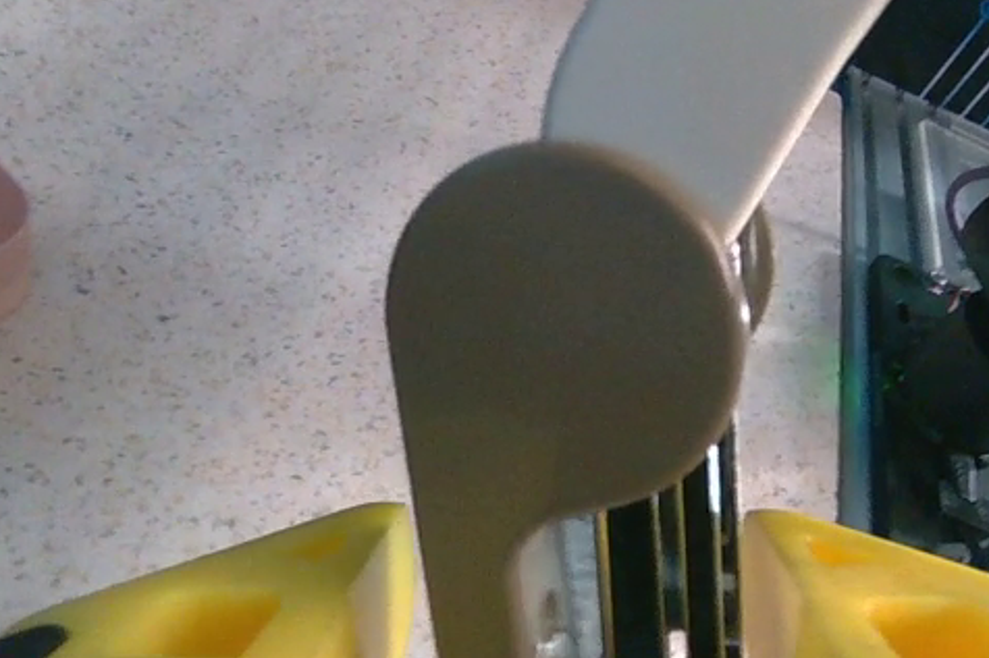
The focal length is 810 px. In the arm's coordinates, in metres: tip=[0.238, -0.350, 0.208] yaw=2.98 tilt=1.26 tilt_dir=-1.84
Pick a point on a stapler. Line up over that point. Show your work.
Stapler: pixel (564, 318)
Spot straight below the gripper: (573, 551)
Error right in the picture ≈ -0.016 m
Error up in the picture ≈ -0.006 m, ignoring height (the point only appears above the landing spot because of the viewpoint)
Picture right, in the arm's axes = (cos(yaw), sin(yaw)) = (cos(2.98), sin(2.98)) = (-0.987, 0.161)
Picture up, in the arm's axes = (-sin(yaw), cos(yaw)) = (-0.161, -0.987)
Move = error right × picture right + error up × picture up = -0.016 × (-0.987, 0.161) + (-0.006) × (-0.161, -0.987) = (0.017, 0.003) m
Goal = tip + move = (0.238, -0.350) + (0.017, 0.003) = (0.255, -0.347) m
Length of the move = √(0.017² + 0.003²) = 0.017 m
Lined up before the move (within 0.02 m)? 0.017 < 0.02, so yes
